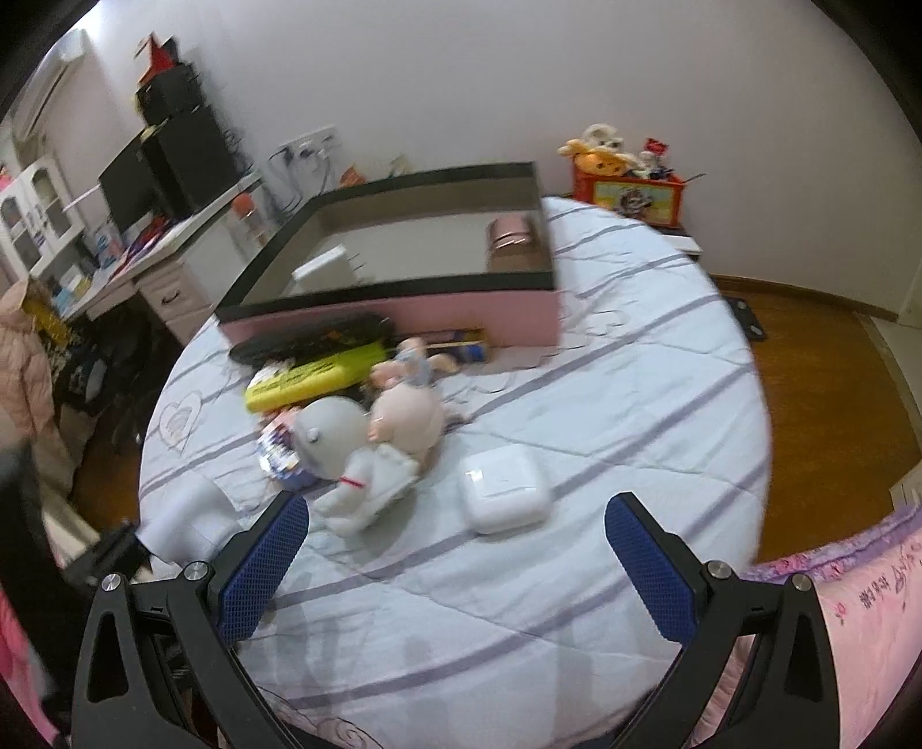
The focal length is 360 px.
<question>Is the white earbud case @ column 505, row 490 small enough across to fit a 7 cm opening? Write 1 for yes and 0 for no.</question>
<answer>1</answer>
<question>Work out whether the striped white quilt @ column 577, row 404 or the pink round tin @ column 510, row 237 is the more distant one.</question>
<answer>the pink round tin</answer>
<question>Range to the white earbud case @ column 505, row 490?</question>
<answer>16.4 cm</answer>
<question>What's the distance to the orange toy box @ column 628, row 190 from the camera position?</question>
<answer>80.6 cm</answer>
